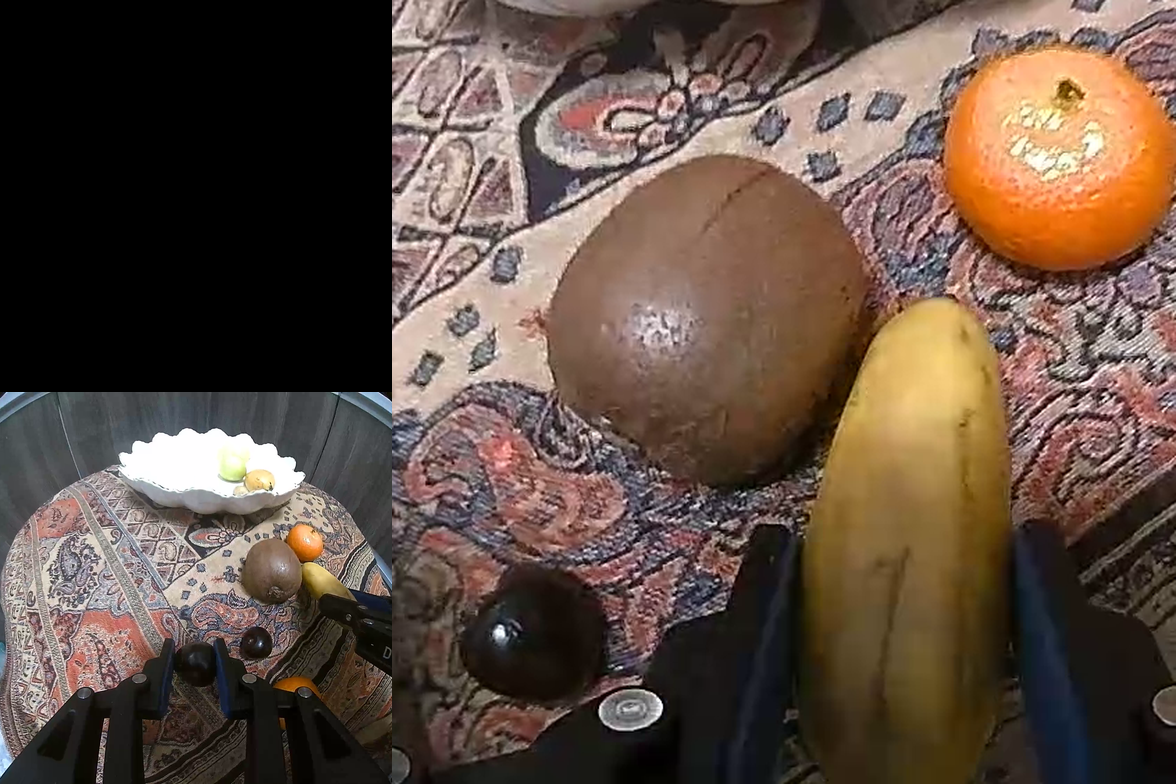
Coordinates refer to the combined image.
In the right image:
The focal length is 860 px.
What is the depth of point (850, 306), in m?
0.156
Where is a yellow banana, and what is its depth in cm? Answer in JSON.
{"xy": [912, 561], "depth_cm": 11.1}
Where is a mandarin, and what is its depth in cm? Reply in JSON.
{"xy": [1061, 161], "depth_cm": 15.5}
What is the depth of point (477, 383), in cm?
18.8
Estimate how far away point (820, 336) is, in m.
0.149
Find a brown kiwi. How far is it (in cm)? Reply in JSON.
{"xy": [711, 324], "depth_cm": 13.9}
